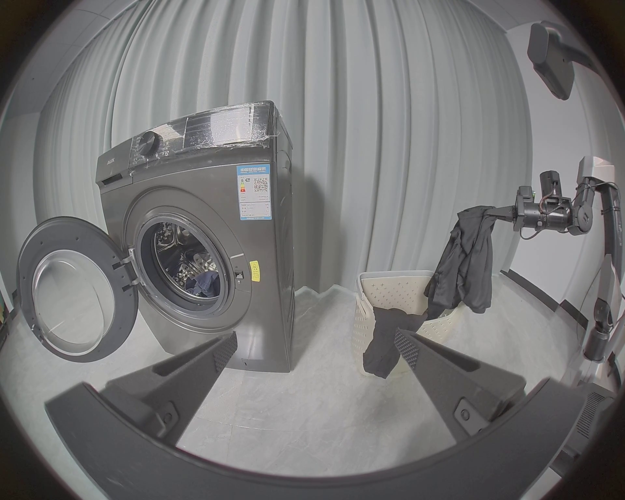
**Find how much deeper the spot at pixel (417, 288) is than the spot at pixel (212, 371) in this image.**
23.6 in

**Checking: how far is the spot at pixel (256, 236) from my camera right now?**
13.7 in

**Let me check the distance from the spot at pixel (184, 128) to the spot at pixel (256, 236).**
11.2 in

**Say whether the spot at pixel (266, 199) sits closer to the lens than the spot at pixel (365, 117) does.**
yes

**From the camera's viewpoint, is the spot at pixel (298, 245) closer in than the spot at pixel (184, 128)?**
no

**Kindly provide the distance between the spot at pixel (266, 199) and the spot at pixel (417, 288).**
28.0 in

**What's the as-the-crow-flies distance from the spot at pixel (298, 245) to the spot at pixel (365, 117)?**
30.5 in

